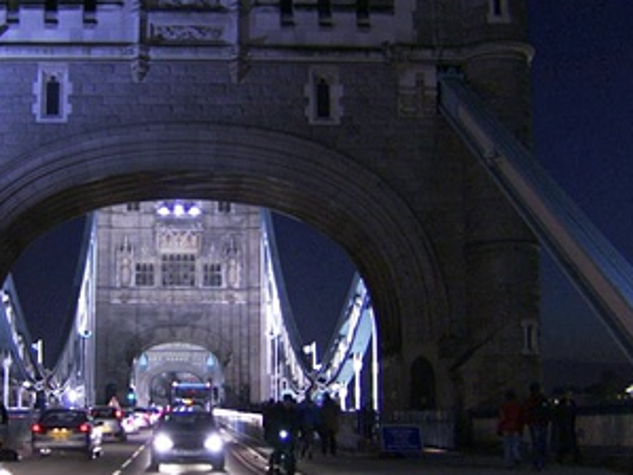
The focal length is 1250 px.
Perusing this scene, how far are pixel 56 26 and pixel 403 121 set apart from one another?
28.0ft

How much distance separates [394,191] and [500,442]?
20.7ft

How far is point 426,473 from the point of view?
69.4 ft

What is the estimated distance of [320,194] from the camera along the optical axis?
29738 mm

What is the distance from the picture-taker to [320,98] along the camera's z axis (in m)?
29.8

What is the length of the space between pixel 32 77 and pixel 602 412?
15111 mm

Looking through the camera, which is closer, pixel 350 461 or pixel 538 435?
pixel 538 435

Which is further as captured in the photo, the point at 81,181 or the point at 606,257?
the point at 81,181

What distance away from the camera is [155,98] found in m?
29.1

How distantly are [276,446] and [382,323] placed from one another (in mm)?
13917

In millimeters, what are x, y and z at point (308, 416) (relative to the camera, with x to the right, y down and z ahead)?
(-206, 4154, 29172)

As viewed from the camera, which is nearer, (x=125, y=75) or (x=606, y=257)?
(x=606, y=257)

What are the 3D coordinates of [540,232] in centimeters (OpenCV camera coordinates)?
(445, -11, 2536)

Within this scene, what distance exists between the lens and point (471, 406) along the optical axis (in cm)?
2784

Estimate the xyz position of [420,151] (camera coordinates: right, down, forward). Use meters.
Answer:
(2.43, -2.03, 29.76)

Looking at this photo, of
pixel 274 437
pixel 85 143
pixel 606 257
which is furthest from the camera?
pixel 85 143

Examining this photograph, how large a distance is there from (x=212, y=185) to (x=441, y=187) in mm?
5853

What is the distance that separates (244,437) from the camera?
146 feet

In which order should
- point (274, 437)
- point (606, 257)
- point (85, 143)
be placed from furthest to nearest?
1. point (85, 143)
2. point (606, 257)
3. point (274, 437)

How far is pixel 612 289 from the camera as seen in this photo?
2321 centimetres

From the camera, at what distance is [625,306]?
2287 centimetres

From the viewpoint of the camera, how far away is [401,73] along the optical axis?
29828 mm

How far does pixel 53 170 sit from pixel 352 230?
782cm
